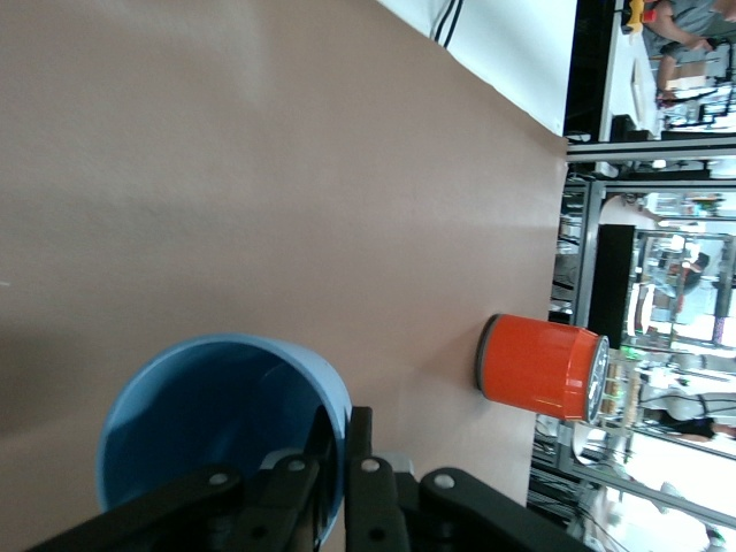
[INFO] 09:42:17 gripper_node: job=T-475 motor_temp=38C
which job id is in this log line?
T-475
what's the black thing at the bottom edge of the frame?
a robot gripper
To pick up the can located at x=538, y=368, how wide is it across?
23.3 centimeters
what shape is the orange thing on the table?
It's a cylinder.
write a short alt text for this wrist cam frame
A black robot gripper at a blue cup on a tan tabletop, with a busy workspace in the background.
